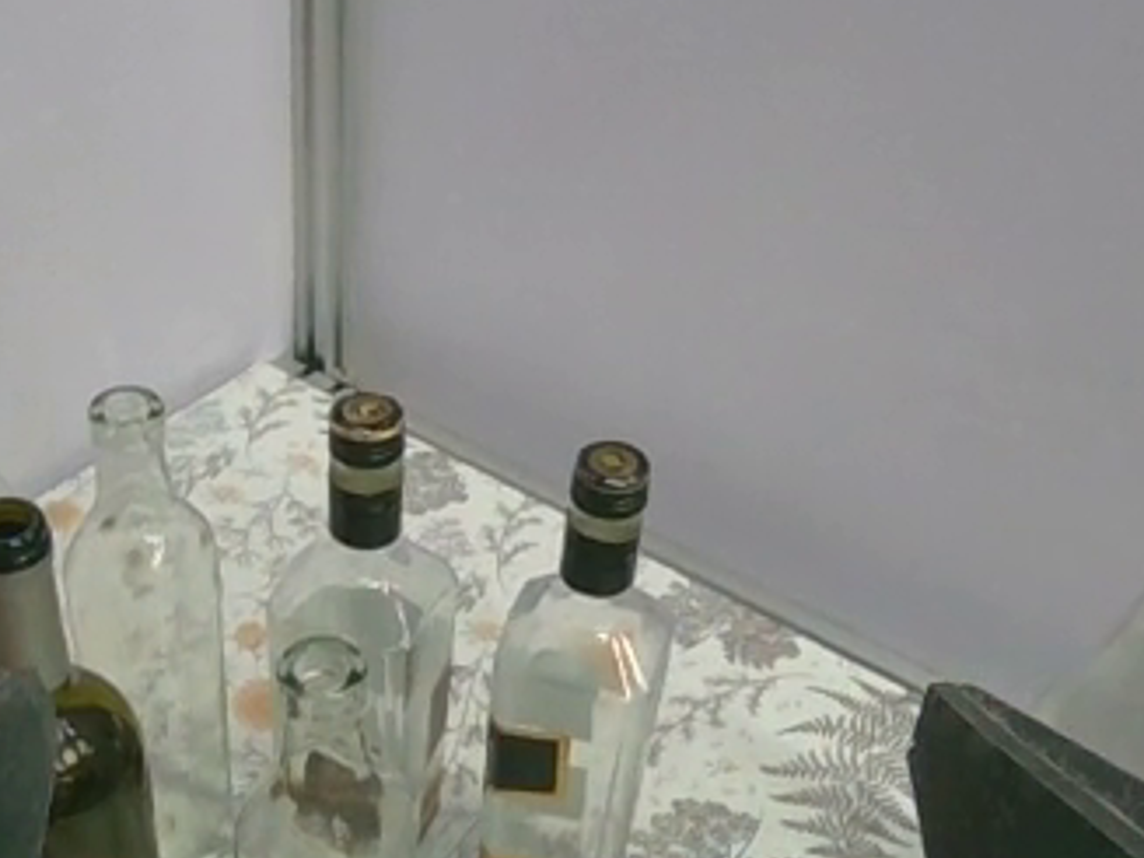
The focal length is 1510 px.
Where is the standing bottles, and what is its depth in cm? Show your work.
Location: (572, 719)
Endpoints: (498, 661), (664, 691)
Apparent size = √((664 - 498)² + (691 - 661)²) = 169 px
Real size ≈ 6.7 cm
Depth = focal length × real size / apparent size = 1510 × 6.7 / 169 = 59.9 cm
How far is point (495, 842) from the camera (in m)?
0.664
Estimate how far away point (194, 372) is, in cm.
104.7
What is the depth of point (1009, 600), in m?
0.896
